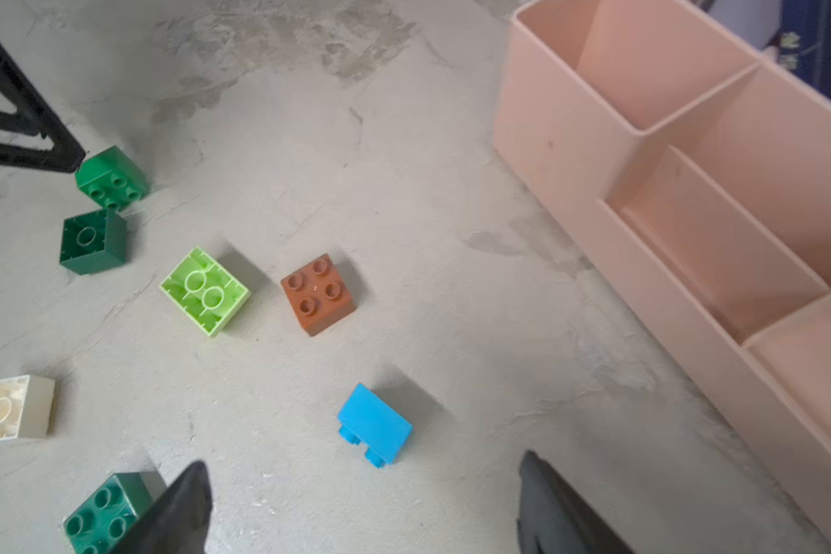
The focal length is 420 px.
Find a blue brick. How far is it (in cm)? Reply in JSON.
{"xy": [370, 424], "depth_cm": 19.6}
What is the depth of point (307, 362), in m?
0.24
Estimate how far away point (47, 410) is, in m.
0.25
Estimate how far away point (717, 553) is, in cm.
18.6
